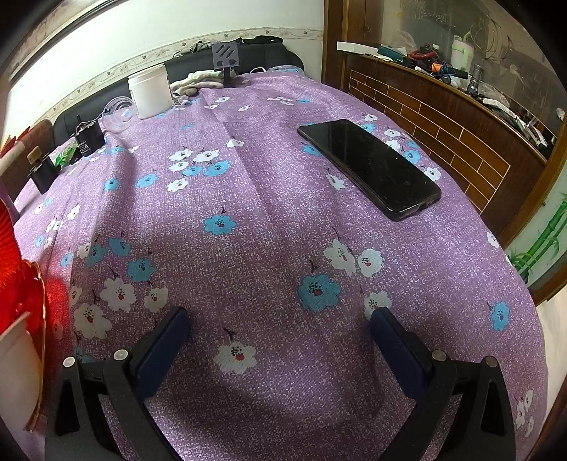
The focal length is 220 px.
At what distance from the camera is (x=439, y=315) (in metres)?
0.102

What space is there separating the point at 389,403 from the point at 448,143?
82.6cm

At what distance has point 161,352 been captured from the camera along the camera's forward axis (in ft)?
0.241

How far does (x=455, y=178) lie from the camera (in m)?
0.563

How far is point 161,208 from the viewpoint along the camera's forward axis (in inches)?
6.46

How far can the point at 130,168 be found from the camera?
0.206 metres

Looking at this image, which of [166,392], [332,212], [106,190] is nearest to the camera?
[166,392]

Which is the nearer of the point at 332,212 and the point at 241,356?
the point at 241,356

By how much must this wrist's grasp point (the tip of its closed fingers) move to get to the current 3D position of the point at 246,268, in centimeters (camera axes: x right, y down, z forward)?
(-2.1, -2.2, 0.0)

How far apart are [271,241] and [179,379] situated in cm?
10.1

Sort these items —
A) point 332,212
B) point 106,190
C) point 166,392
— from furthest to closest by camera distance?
point 106,190 → point 332,212 → point 166,392

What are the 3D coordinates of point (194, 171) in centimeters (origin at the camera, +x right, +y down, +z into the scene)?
(-8.4, -7.1, 19.3)

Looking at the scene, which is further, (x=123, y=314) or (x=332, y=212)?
(x=332, y=212)

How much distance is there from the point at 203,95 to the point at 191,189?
0.335 metres

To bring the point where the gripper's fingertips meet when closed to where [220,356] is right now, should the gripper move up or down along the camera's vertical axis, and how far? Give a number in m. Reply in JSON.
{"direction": "down", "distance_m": 0.021}

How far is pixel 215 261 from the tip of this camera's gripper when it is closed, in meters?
0.049

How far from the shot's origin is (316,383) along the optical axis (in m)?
0.089

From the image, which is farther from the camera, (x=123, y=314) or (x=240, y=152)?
(x=240, y=152)

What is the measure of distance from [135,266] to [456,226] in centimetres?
25.5

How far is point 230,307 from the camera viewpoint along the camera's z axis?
0.116 metres

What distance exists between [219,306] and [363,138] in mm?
219

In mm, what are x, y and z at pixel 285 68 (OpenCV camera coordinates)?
(28, -927, 869)

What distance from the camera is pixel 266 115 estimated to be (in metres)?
0.261

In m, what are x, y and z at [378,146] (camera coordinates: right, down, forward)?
(0.104, -0.103, 0.196)

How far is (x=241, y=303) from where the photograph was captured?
0.382 ft

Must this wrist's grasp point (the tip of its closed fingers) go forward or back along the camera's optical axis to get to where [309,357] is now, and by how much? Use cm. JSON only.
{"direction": "back", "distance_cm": 3.2}

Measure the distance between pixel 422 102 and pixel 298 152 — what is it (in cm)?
76.0
